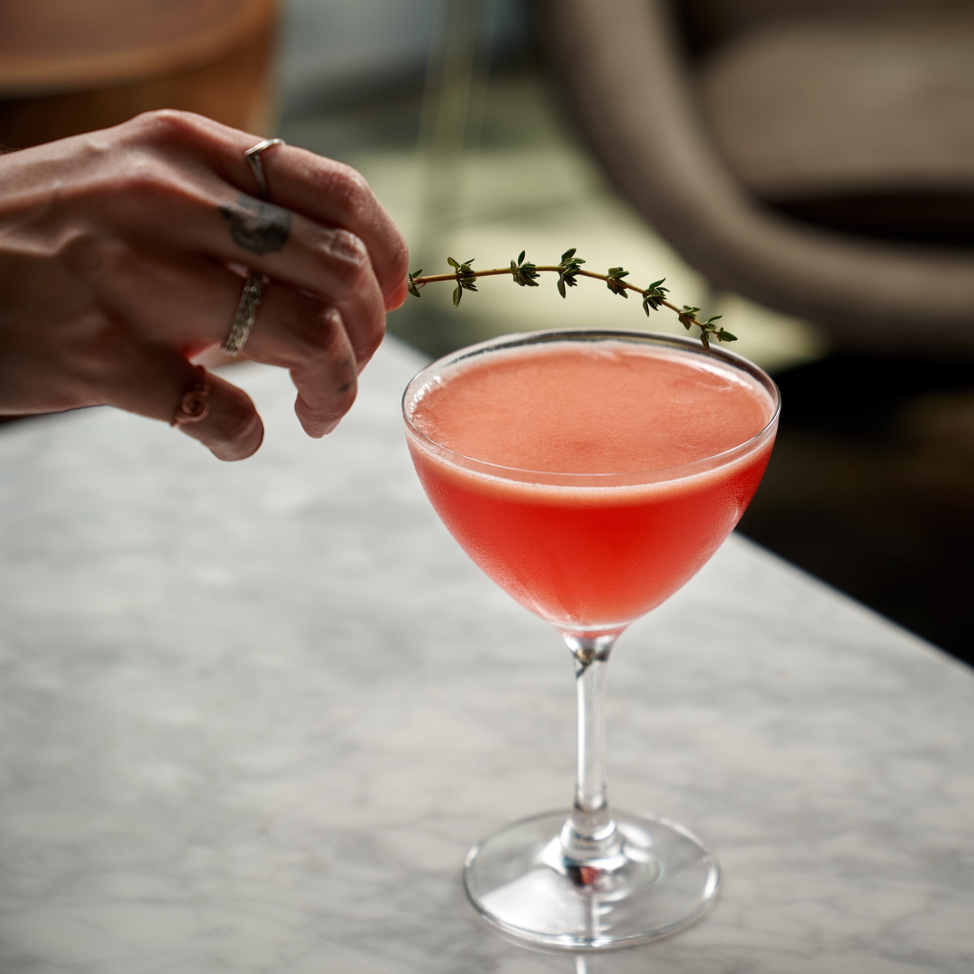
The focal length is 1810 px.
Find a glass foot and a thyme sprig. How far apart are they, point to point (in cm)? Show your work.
Glass foot: at (590, 888), depth ≈ 47.6 cm
Thyme sprig: at (570, 279), depth ≈ 43.7 cm
Offset in the image plane ≈ 15.5 cm
Depth offset = 47.6 - 43.7 = 3.9 cm
Total distance = sqrt(offset in the image plane^2 + depth offset^2) = sqrt(15.5^2 + 3.9^2) = 16.0 cm
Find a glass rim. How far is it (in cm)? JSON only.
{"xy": [600, 334], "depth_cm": 50.0}
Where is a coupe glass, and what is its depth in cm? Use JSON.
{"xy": [665, 544], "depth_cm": 43.8}
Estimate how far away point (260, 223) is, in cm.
40.9
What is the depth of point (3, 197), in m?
0.43
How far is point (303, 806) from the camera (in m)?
0.50
